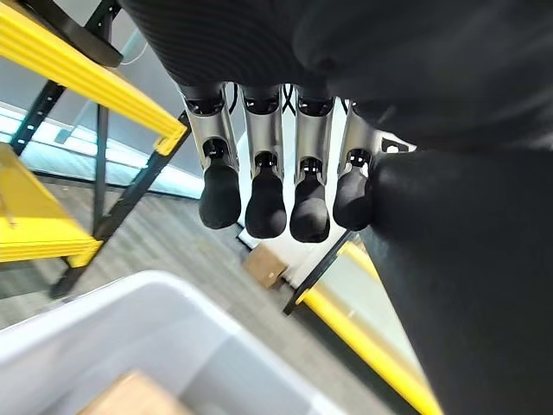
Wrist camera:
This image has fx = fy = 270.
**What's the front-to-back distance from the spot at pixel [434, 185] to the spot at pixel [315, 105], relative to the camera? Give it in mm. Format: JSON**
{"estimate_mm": 42}

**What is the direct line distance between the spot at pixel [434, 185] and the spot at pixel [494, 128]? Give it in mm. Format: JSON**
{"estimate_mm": 22}

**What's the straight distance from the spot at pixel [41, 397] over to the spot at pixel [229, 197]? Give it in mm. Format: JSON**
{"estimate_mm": 234}

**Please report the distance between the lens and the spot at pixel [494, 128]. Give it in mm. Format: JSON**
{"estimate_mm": 50}

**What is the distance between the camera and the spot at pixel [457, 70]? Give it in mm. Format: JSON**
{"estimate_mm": 46}

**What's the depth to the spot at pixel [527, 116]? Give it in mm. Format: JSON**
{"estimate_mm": 46}

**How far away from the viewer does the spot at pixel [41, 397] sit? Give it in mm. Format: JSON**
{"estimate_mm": 205}

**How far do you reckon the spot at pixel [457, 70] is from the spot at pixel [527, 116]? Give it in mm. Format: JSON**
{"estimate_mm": 14}

